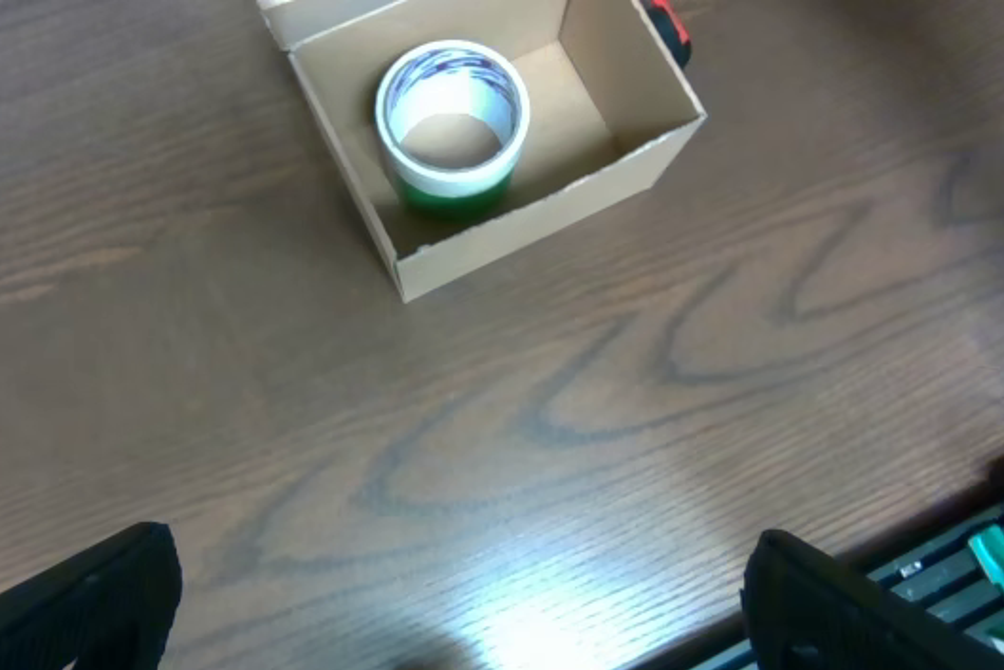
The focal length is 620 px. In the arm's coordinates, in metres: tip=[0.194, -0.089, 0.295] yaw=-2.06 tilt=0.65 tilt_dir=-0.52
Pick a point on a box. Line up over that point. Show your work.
Box: pixel (619, 114)
Going straight down, the gripper lands at: (442, 485)
Error right in the image ~ 0.116 m
Error up in the image ~ 0.245 m
Image right, in the arm's axes = (cos(yaw), sin(yaw)) = (cos(-2.06), sin(-2.06)) = (-0.470, -0.883)
Image up, in the arm's axes = (-sin(yaw), cos(yaw)) = (0.883, -0.470)
Move = error right * image right + error up * image up = 0.116 * (-0.470, -0.883) + 0.245 * (0.883, -0.470) = (0.162, -0.218) m
Goal = tip + move = (0.194, -0.089) + (0.162, -0.218) = (0.356, -0.307) m
Length of the move = sqrt(0.162**2 + (-0.218)**2) = 0.272 m
Lined up before the move (within 0.02 m)? 0.272 >= 0.02, so no
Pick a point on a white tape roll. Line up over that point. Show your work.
White tape roll: pixel (450, 76)
Going straight down, the gripper lands at: (442, 485)
Error right in the image ~ 0.001 m
Error up in the image ~ 0.253 m
Image right, in the arm's axes = (cos(yaw), sin(yaw)) = (cos(-2.06), sin(-2.06)) = (-0.470, -0.883)
Image up, in the arm's axes = (-sin(yaw), cos(yaw)) = (0.883, -0.470)
Move = error right * image right + error up * image up = 0.001 * (-0.470, -0.883) + 0.253 * (0.883, -0.470) = (0.223, -0.120) m
Goal = tip + move = (0.194, -0.089) + (0.223, -0.120) = (0.417, -0.209) m
Length of the move = sqrt(0.223**2 + (-0.120)**2) = 0.253 m
Lined up before the move (within 0.02 m)? 0.253 >= 0.02, so no
